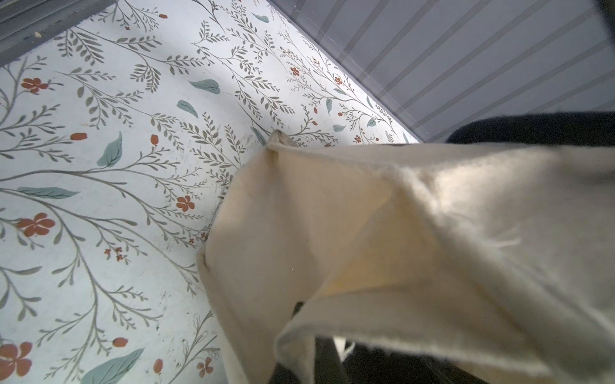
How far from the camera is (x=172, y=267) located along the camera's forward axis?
7.17 inches

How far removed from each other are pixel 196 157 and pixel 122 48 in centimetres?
12.5

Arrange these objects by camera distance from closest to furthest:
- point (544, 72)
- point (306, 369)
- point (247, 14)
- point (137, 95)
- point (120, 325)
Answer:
point (306, 369) < point (120, 325) < point (137, 95) < point (247, 14) < point (544, 72)

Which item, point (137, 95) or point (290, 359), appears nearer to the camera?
point (290, 359)

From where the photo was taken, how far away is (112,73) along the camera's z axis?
0.204 meters

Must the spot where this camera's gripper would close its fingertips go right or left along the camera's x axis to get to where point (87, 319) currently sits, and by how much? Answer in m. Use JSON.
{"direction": "left", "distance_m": 0.151}

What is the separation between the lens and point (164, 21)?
24.9cm

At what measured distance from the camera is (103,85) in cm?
19.7

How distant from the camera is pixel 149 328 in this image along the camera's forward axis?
16.3 centimetres

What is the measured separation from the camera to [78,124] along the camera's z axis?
17.9 cm

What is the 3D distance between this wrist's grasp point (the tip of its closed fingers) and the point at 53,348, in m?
0.173

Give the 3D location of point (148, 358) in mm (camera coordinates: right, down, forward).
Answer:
(-116, 115, 158)

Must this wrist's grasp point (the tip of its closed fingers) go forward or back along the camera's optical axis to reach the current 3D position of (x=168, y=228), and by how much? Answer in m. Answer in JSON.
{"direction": "forward", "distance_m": 0.094}

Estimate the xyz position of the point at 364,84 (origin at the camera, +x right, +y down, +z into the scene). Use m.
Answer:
(0.121, -0.214, 0.460)

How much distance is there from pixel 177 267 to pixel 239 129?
0.151 meters

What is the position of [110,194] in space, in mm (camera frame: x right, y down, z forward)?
(-160, 2, 176)

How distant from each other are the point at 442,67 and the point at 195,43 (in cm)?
41.1

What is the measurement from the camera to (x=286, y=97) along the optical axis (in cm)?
31.3

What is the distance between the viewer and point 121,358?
0.151m

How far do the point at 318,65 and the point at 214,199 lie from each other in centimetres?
28.8

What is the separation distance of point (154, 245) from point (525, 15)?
54.8 centimetres

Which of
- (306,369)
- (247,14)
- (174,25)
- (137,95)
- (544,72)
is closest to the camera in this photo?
(306,369)

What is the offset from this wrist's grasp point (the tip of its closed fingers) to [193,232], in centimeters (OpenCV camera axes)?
(-10.4, -1.5, 10.3)

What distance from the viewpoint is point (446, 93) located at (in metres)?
0.430

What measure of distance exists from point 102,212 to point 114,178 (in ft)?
0.089

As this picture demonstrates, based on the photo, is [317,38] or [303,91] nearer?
[303,91]

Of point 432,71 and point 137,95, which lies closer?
point 137,95
